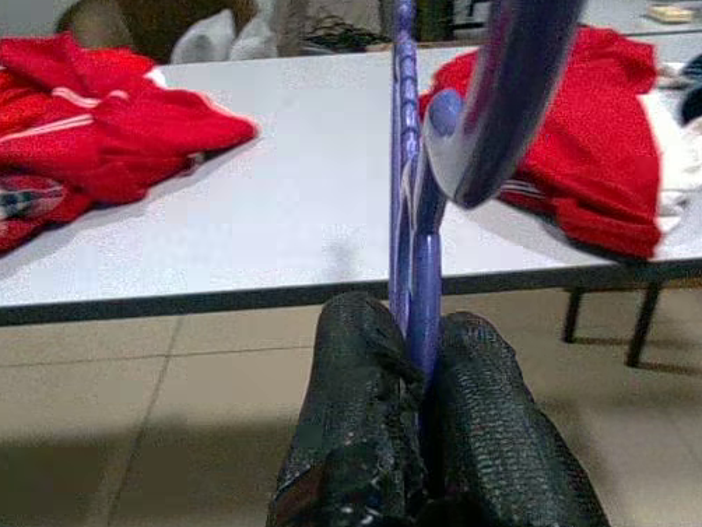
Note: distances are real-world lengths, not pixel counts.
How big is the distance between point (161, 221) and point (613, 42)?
18.81 inches

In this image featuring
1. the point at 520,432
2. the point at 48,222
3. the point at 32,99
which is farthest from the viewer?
the point at 32,99

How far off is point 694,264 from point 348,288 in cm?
21.8

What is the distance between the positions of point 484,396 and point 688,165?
41.8 cm

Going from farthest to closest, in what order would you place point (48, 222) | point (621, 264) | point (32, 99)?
point (32, 99) → point (48, 222) → point (621, 264)

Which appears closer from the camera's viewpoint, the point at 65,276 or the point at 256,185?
the point at 65,276

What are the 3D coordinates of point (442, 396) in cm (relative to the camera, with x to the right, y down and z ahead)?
(1.2, 1.7, 7.2)

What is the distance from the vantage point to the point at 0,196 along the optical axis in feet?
1.291

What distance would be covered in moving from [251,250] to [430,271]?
316mm

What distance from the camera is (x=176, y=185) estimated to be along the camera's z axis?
0.497 m

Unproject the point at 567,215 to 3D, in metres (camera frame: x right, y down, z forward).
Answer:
(0.139, -0.030, 0.363)

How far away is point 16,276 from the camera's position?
0.378 metres

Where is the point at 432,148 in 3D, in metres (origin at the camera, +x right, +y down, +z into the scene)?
(0.010, -0.013, 0.067)

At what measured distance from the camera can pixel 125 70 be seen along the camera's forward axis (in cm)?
66.3

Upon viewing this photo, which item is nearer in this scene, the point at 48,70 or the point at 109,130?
the point at 109,130

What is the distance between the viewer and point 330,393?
0.220 ft

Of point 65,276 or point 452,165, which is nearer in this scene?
point 452,165

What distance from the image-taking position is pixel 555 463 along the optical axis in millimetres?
59

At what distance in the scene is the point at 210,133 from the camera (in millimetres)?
538

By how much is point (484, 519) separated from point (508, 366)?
0.024 meters

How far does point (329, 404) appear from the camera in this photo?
6.5cm

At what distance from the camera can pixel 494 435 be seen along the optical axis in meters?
0.061

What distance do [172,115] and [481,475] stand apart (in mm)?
545
